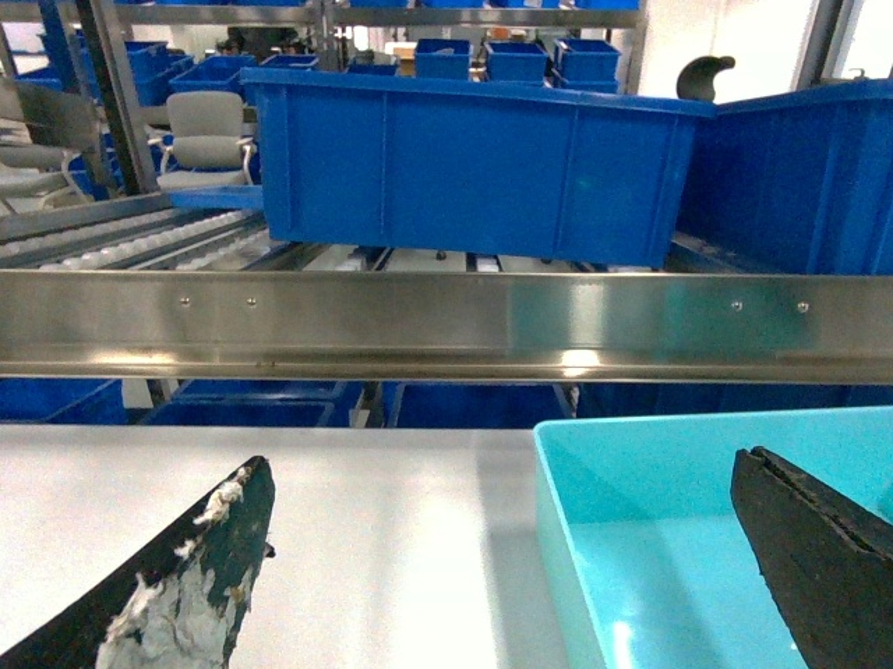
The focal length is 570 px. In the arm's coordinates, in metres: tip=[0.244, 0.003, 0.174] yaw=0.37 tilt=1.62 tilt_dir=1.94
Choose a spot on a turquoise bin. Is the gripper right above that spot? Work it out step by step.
Turquoise bin: at (642, 530)
Going straight down, the gripper lands: below the image
Offset right in the image ≈ 0.144 m
Offset up in the image ≈ 0.243 m
Image right, in the arm's axes = (cos(yaw), sin(yaw)) = (cos(0.37), sin(0.37)) = (0.932, 0.362)
Image up, in the arm's axes = (-sin(yaw), cos(yaw)) = (-0.362, 0.932)
Move = offset right × image right + offset up × image up = 0.144 × (0.932, 0.362) + 0.243 × (-0.362, 0.932) = (0.046, 0.279) m
New position = tip + move = (0.244, 0.003) + (0.046, 0.279) = (0.290, 0.282) m
Distance to move = √(0.046² + 0.279²) = 0.283 m
Lined up (within 0.02 m)? 0.283 ≥ 0.02, so no
